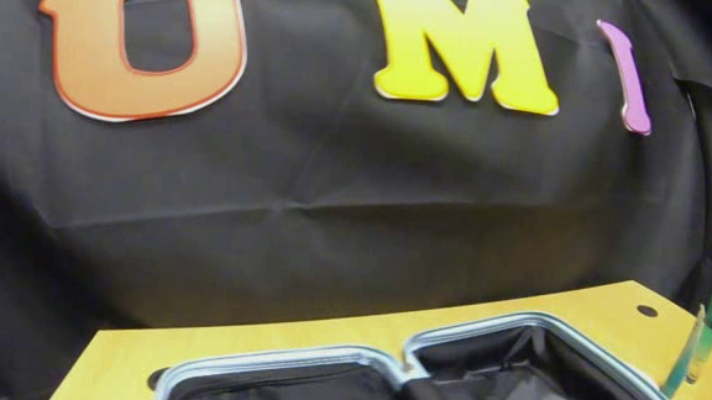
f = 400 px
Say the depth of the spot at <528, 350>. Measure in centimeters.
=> 43.7 centimeters
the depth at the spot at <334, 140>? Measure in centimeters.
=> 54.1 centimeters
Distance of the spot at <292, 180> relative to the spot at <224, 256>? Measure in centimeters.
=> 15.0 centimeters
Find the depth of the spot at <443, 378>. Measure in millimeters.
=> 391 millimeters
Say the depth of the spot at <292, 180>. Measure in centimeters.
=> 52.9 centimeters
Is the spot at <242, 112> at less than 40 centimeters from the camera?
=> nope
